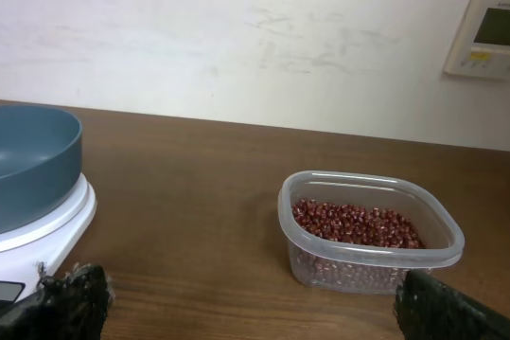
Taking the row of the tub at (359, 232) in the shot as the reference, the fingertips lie below it.
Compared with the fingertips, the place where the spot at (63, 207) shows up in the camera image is higher.
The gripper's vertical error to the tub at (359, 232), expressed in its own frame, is 11 cm down.
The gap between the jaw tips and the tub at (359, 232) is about 24 cm.
